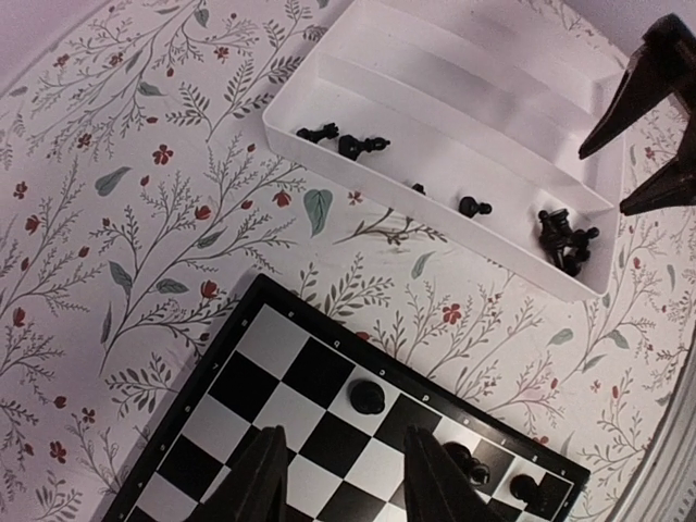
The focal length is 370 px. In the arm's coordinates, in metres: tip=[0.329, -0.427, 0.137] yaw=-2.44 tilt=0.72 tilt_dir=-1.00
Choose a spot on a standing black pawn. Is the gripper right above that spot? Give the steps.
Standing black pawn: at (367, 396)
Spot straight below the gripper: (324, 397)
Offset right in the picture ≈ 0.024 m
Offset up in the picture ≈ 0.001 m
Picture right, in the arm's axes = (cos(yaw), sin(yaw)) = (cos(-2.44), sin(-2.44)) = (-0.764, -0.645)
Picture up, in the arm's axes = (-sin(yaw), cos(yaw)) = (0.645, -0.764)
Move = offset right × picture right + offset up × picture up = 0.024 × (-0.764, -0.645) + 0.001 × (0.645, -0.764) = (-0.018, -0.016) m
Target = tip + move = (0.329, -0.427) + (-0.018, -0.016) = (0.311, -0.443) m
Distance to move = √((-0.018)² + (-0.016)²) = 0.024 m
Lined up (within 0.02 m)? 0.024 ≥ 0.02, so no
